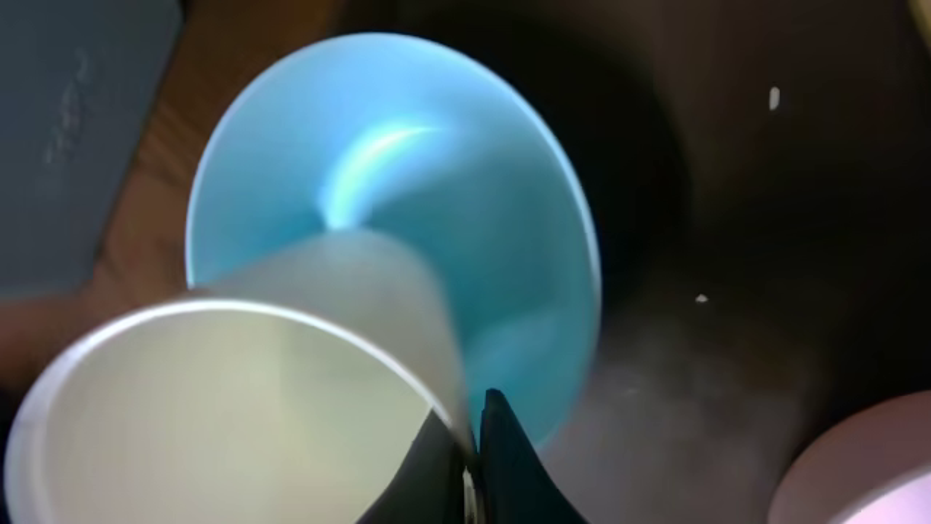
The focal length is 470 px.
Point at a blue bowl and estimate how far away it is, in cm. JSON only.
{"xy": [380, 137], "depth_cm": 15.1}
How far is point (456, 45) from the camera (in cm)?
15.2
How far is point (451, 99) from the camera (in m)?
0.132
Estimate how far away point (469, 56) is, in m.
0.151
